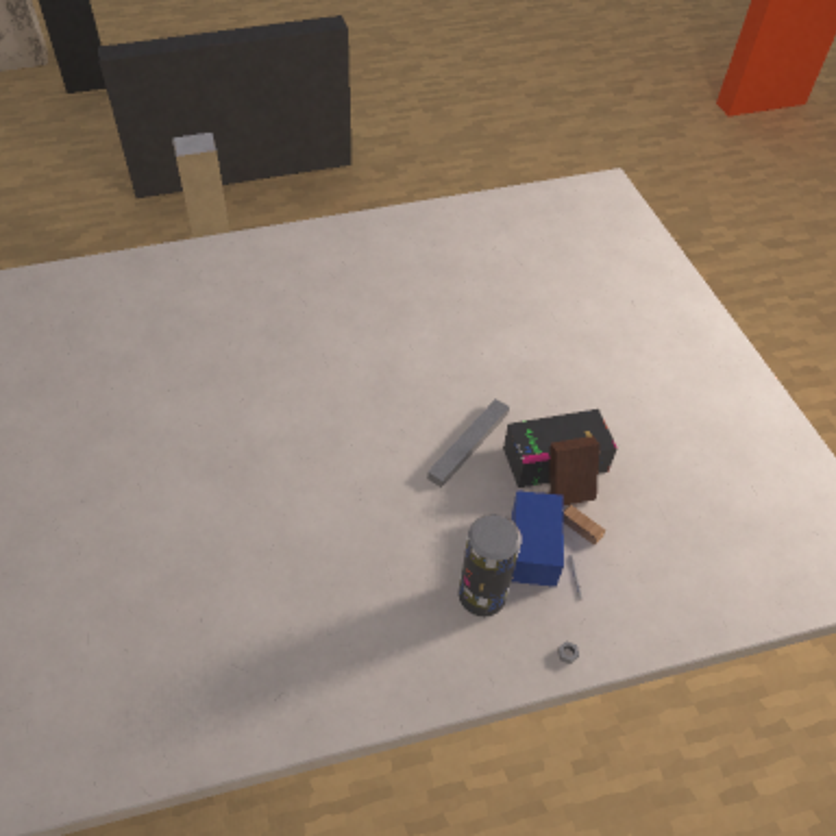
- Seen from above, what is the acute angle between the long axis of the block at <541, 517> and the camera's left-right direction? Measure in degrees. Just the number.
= 85
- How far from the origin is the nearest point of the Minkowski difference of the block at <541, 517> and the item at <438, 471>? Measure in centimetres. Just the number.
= 8.6
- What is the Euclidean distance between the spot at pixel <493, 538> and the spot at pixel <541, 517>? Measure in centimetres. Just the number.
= 13.7
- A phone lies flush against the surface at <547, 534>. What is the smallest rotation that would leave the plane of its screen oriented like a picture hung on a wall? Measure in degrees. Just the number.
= 90
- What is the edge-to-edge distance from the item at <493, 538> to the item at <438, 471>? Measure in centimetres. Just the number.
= 12.4
